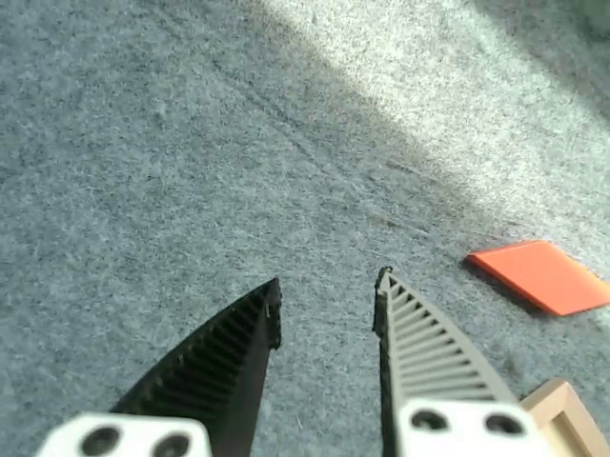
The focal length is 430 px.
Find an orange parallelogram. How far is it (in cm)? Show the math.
Location: (538, 276)
Edge pixels: (526, 298), (558, 249)
Size in pixels = √((558 − 526)² + (298 − 249)²) = 59 px
Actual size ≈ 2.6 cm
Distance from the camera = focal length × actual size ÷ size in pixels = 430 × 2.6 ÷ 59 = 18.9 cm
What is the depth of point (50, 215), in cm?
17.5
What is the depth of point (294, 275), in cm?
18.6
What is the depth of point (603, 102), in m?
0.211
